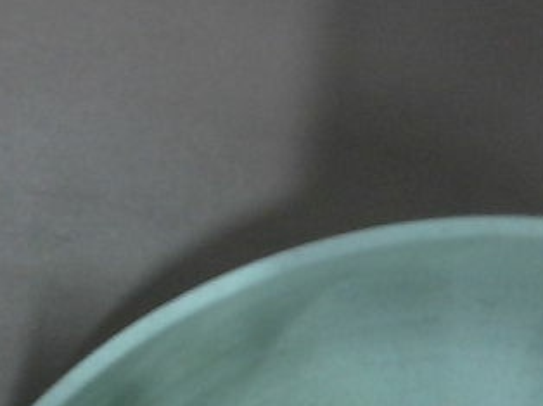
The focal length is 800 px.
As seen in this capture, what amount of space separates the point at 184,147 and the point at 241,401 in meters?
0.05

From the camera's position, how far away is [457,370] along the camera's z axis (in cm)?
14.9

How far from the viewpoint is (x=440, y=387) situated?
14.9 cm

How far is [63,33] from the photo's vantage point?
0.14m

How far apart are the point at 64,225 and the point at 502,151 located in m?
0.08

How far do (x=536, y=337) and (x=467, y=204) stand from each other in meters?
0.03

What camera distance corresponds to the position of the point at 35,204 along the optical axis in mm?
142

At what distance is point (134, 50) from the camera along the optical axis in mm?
140

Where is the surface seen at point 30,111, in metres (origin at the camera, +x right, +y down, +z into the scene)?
(-0.042, -0.016, 0.140)

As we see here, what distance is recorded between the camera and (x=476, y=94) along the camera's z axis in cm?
14.5

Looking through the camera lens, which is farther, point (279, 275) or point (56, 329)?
point (56, 329)

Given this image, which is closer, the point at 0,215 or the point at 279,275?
the point at 279,275

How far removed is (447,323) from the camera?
0.14 meters

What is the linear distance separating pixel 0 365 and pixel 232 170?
5.7cm

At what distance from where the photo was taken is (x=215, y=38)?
0.460 ft

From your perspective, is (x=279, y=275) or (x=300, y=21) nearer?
(x=279, y=275)

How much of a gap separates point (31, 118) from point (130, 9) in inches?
1.00

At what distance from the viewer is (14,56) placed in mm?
138

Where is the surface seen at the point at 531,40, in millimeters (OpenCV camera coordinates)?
(45, -28, 144)

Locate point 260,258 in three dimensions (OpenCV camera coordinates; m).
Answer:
(-0.002, 0.010, 0.147)
